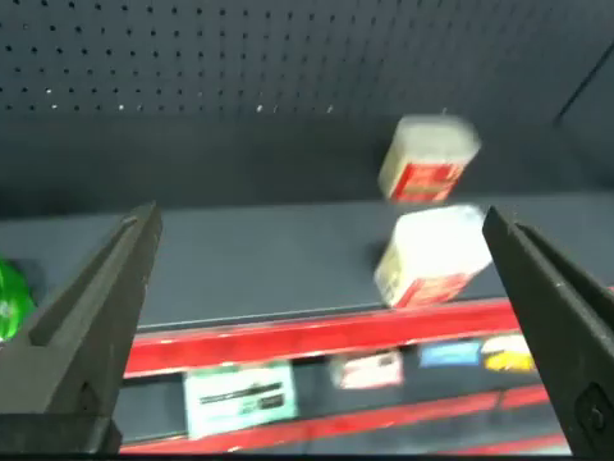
Q: Looking at this photo, what's the depth of the point at (424, 72)?
A: Close to 57.3 centimetres.
Q: From the point at (424, 72), how far is the point at (211, 100)?
A: About 28.5 centimetres.
Q: Depth reading at the point at (298, 103)?
A: Roughly 56.7 centimetres from the viewpoint.
Q: Please determine how far apart the point at (498, 35) and the point at (113, 334) are.
A: Roughly 60.6 centimetres.
